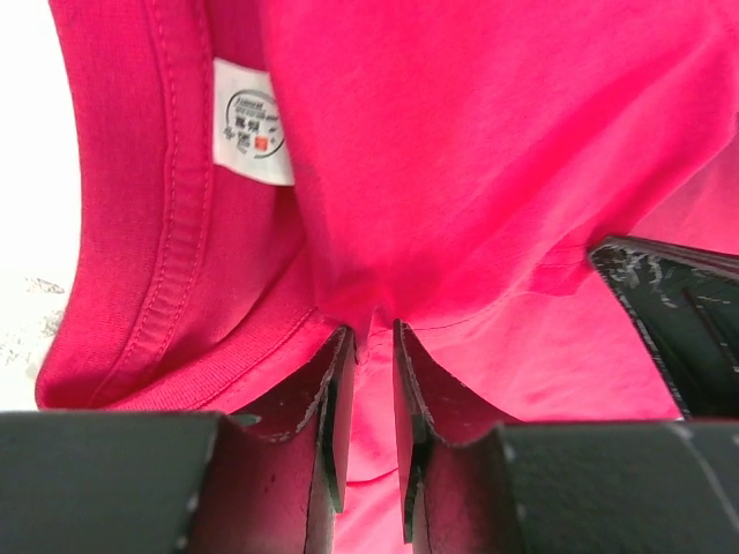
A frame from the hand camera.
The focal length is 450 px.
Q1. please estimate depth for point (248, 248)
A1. 13.2 cm

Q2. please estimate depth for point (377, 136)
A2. 12.3 cm

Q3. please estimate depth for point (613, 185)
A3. 17.1 cm

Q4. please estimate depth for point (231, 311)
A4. 14.2 cm

